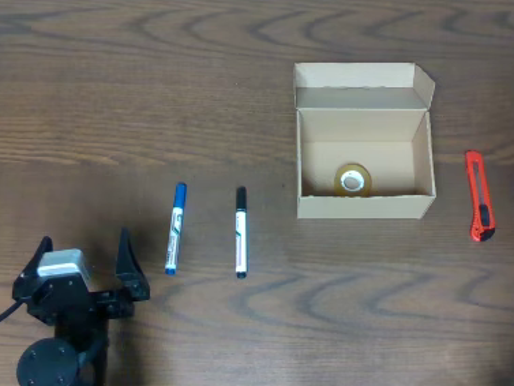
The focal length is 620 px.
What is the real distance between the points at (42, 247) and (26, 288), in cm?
6.0
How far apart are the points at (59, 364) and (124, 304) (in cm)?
12.5
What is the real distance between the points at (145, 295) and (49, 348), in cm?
15.9
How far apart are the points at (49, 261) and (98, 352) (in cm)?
14.4
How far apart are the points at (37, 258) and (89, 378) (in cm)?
17.4
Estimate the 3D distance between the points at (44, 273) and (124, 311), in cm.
11.4
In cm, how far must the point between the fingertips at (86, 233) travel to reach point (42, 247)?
5.1
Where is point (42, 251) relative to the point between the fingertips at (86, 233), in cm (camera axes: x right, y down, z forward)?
-4.3, 2.0, -2.3
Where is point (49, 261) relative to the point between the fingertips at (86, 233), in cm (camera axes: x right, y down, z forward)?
-4.3, 3.2, -0.5
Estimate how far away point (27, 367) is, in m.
0.58
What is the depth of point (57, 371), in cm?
57.9
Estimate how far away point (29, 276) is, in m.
0.70
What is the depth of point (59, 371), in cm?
57.9
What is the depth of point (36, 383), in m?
0.57
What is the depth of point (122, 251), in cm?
71.4
